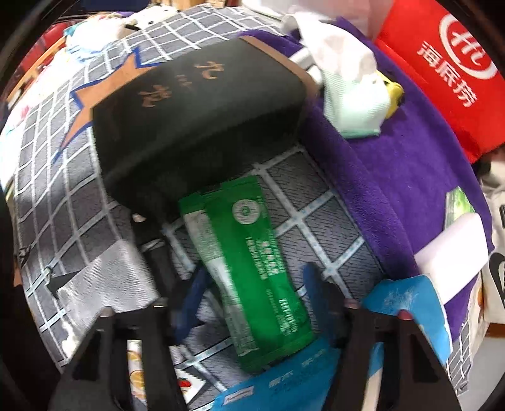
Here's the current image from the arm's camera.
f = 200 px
the green packet at x=252, y=269 width across ... 4.5 cm
camera depth of the green packet at x=252, y=269 ... 11.5 cm
